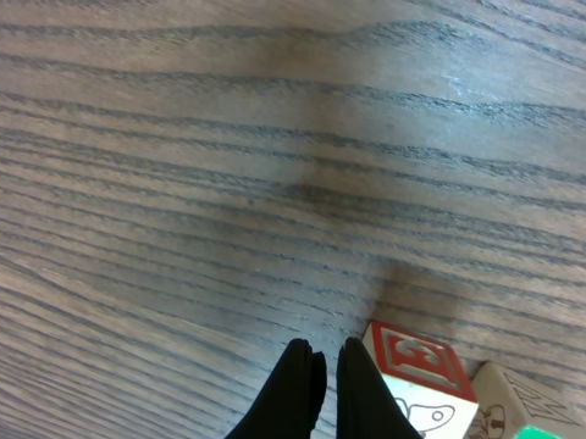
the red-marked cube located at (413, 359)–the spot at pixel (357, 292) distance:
28 millimeters
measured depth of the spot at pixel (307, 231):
130 millimeters
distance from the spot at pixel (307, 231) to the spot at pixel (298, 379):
65 millimeters
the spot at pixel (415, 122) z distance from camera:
118 millimeters
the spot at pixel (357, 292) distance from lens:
133 millimeters
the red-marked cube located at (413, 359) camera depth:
117 millimeters
